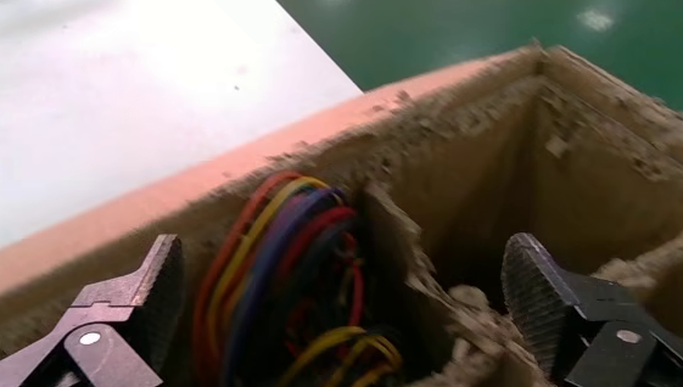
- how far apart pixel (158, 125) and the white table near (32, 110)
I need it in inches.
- 6.4 in
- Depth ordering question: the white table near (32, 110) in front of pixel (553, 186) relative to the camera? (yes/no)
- no
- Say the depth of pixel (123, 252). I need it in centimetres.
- 17.4 cm
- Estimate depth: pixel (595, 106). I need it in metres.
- 0.221 m
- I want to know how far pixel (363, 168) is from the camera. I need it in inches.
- 8.1 in
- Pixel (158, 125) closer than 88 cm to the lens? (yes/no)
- yes
